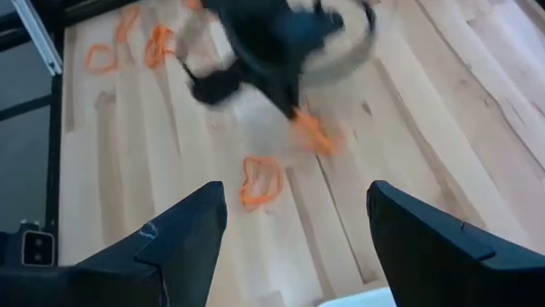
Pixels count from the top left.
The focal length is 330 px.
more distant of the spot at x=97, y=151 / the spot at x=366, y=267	The spot at x=97, y=151
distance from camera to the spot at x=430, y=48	17.9 in
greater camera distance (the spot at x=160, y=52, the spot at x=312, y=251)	The spot at x=160, y=52
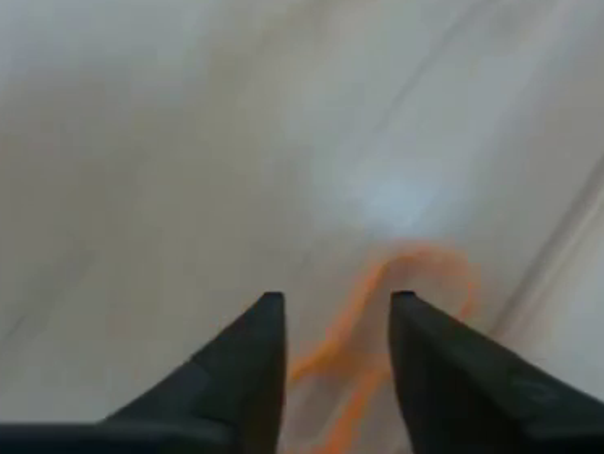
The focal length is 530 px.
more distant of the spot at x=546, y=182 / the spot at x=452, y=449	The spot at x=546, y=182
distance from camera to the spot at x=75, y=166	5.3 in
